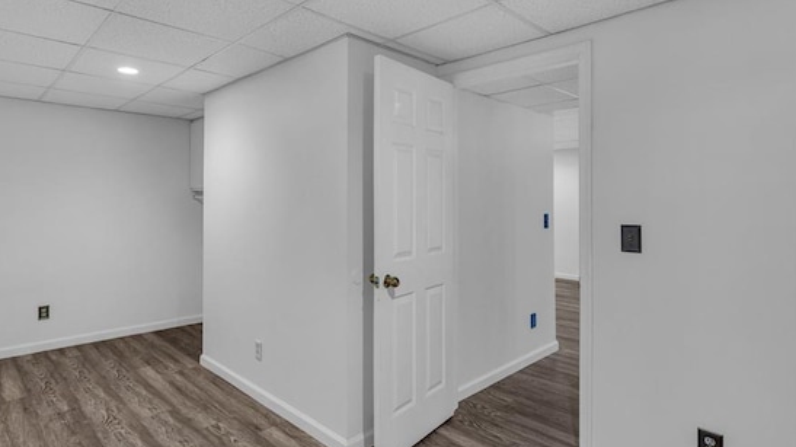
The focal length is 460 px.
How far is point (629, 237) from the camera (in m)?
2.197
